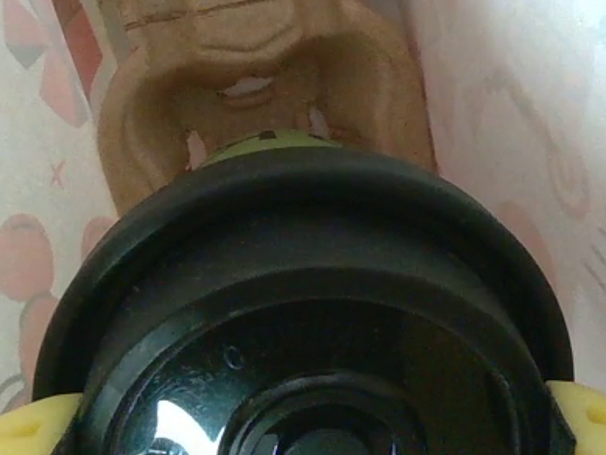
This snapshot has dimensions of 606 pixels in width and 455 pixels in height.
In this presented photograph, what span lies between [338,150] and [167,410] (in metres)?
0.043

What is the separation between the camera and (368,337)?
0.080 meters

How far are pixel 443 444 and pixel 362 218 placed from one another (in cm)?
3.3

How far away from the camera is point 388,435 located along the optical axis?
8.3 cm

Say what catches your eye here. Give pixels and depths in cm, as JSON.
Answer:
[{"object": "takeout coffee", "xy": [299, 279], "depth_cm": 7.5}]

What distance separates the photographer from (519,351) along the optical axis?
8.2cm

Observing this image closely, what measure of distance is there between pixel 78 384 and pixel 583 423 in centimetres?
7.4

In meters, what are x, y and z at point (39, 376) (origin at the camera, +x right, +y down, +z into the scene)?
(-0.041, 0.023, 0.096)

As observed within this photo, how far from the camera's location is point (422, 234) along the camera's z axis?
3.57 inches

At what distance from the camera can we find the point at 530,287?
9.5 centimetres

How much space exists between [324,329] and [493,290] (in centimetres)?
3.1

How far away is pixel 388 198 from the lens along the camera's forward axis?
0.089 m

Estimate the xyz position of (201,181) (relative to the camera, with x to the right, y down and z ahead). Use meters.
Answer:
(-0.015, -0.007, 0.089)

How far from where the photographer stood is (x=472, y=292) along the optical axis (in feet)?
0.272

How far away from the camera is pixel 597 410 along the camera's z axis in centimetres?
8.4
